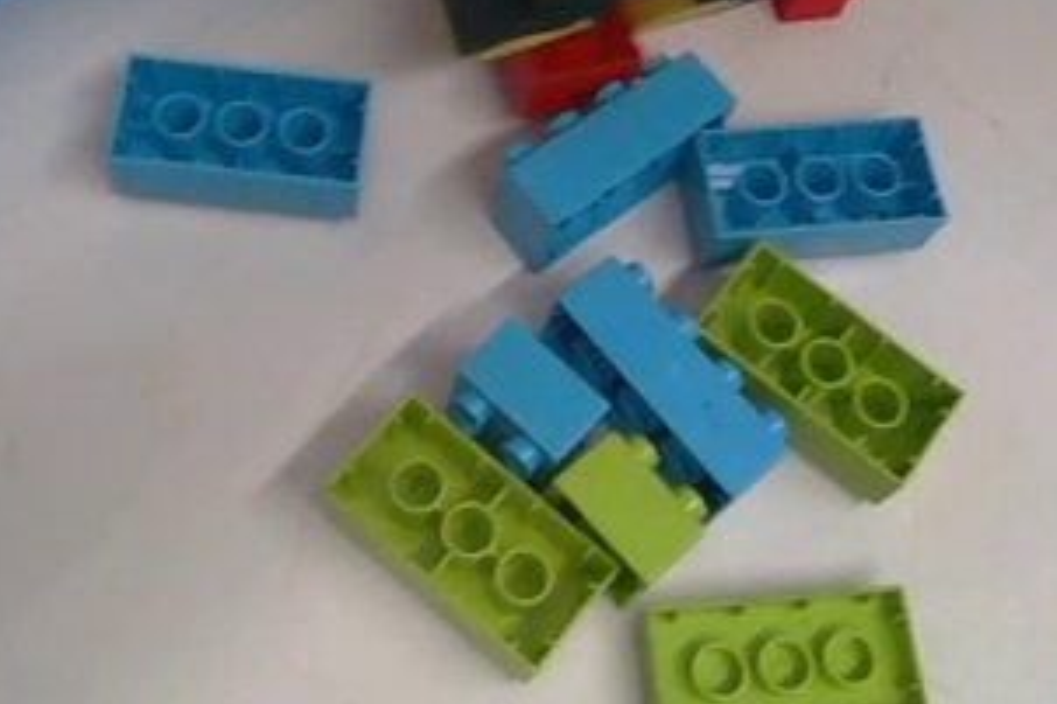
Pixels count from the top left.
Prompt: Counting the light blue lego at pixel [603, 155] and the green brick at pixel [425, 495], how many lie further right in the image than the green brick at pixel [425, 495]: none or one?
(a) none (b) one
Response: b

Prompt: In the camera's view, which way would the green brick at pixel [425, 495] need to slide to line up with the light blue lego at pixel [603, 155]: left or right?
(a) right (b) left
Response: a

